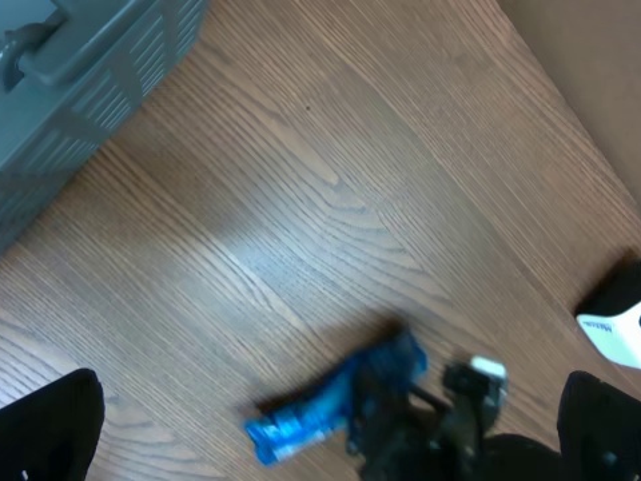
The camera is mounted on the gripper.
A string stretched from the point at (x=269, y=271) to the point at (x=215, y=392) would measure 0.124 m.
The distance from the camera to the point at (x=337, y=210) comes out to 0.424 m.
The photo places the point at (x=269, y=271) at a depth of 0.412 m.
The distance from the camera to the point at (x=359, y=115) comes out to 0.421 m.
